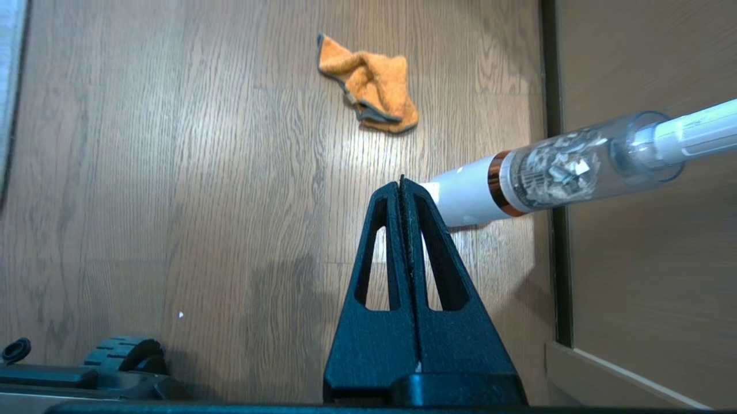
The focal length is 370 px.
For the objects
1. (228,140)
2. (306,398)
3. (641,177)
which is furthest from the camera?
(228,140)

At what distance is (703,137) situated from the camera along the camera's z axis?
0.245 meters

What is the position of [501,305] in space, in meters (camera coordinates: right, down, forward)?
(0.211, 0.159, 0.590)

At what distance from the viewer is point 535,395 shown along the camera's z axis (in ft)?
1.871

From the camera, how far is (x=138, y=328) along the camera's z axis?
0.574 m

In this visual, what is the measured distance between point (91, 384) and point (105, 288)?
247mm

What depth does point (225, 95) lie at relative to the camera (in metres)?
0.628

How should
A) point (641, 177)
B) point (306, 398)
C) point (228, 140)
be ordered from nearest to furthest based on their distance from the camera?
point (641, 177), point (306, 398), point (228, 140)

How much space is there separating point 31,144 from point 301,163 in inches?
17.79

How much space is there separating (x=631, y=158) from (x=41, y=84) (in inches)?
33.52

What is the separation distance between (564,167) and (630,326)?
0.239m

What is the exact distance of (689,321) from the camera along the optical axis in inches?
13.80

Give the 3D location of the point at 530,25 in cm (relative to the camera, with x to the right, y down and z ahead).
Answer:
(28.9, -32.6, 66.4)

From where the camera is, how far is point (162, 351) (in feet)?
1.829

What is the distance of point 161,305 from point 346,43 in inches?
20.91

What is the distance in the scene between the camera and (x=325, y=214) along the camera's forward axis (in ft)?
1.977

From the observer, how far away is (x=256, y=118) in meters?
0.623

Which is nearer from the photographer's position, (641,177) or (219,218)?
(641,177)

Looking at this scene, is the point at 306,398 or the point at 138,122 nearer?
the point at 306,398

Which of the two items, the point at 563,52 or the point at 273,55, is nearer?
the point at 563,52

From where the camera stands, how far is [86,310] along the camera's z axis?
577 mm

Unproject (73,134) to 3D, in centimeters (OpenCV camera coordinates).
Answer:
(-49.6, -12.0, 61.4)

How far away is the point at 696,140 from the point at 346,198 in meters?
0.443
